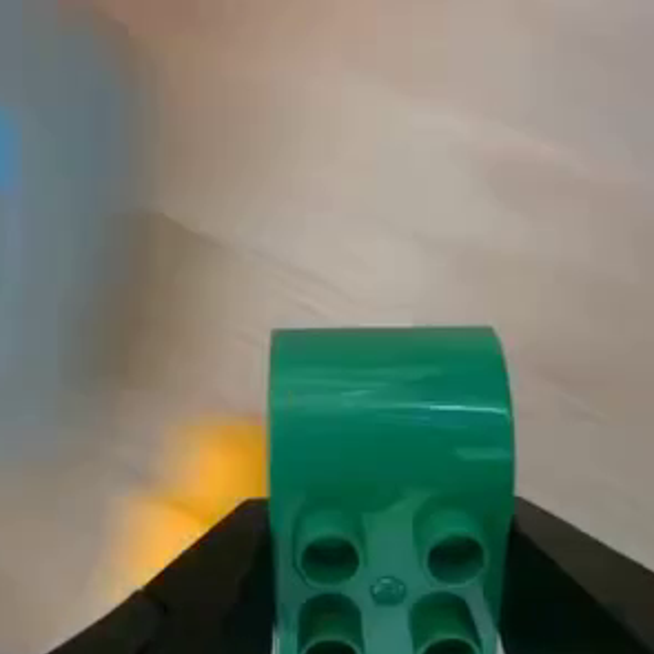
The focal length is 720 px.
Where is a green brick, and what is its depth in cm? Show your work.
Position in the image: (389, 502)
Edge pixels: (269, 506), (513, 506)
Apparent span = 513 - 269 = 244 px
Actual span ≈ 3.1 cm
Depth = focal length * actual span / apparent span = 720 * 3.1 / 244 = 9.1 cm
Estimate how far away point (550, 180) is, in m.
0.15
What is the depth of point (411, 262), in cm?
16.9
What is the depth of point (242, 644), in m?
0.07
